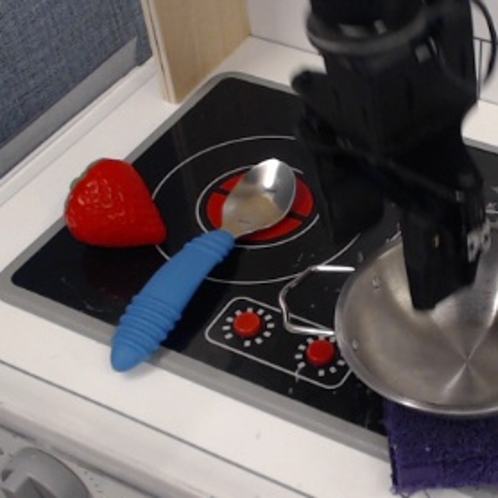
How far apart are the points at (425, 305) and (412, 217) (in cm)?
4.3
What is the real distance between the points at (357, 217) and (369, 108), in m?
0.087
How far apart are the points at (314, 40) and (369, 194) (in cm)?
10.1
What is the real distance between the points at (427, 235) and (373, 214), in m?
0.080
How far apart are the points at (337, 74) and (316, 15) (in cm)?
2.5
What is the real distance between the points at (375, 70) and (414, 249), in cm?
6.5
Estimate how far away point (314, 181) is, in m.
0.424
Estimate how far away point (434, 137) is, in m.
0.378
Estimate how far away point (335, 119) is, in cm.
38.8
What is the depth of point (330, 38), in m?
0.346
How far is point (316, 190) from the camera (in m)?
0.428
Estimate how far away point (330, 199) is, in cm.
42.9
